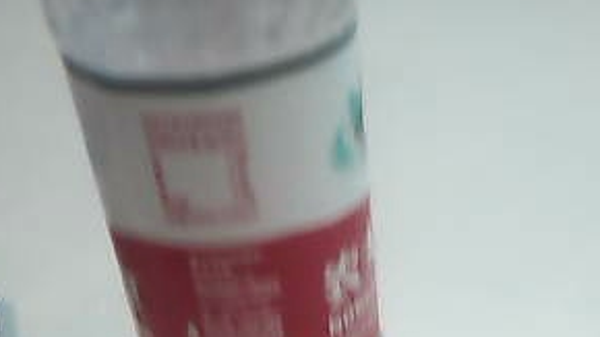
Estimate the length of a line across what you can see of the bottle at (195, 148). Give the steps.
Actual span ≈ 5.6 cm
Endpoints: (93, 159), (362, 132)
Apparent span = √((362 - 93)² + (159 - 132)²) = 270 px
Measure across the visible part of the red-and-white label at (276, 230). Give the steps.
Actual span ≈ 5.6 cm
Endpoints: (116, 246), (369, 222)
Apparent span = √((369 - 116)² + (246 - 222)²) = 254 px
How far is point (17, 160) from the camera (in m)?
0.413
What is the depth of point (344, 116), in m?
0.196
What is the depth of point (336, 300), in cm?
21.8
